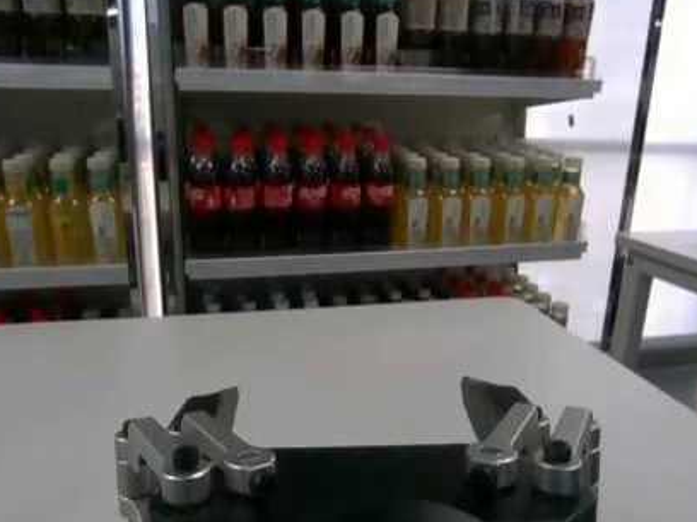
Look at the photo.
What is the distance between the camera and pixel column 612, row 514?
Looks like 35.3 cm.

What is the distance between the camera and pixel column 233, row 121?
Looks like 136.5 cm.

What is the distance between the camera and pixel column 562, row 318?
Looks like 130.7 cm.

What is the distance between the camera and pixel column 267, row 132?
Looks like 120.4 cm.

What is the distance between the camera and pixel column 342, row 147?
Looks like 113.8 cm.

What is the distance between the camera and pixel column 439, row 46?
Looks like 115.9 cm.

